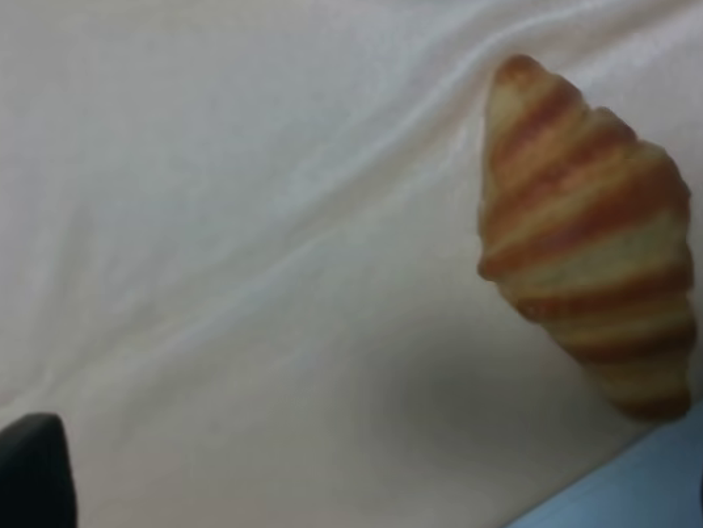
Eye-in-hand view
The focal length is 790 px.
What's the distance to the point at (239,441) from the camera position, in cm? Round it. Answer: 33 centimeters
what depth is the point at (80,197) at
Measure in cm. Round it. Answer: 31 centimeters
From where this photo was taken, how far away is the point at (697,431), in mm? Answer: 359 millimeters
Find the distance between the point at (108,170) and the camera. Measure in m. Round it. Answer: 0.32 meters
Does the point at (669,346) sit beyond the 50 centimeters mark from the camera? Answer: no
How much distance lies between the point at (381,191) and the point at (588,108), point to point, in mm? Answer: 87 millimeters
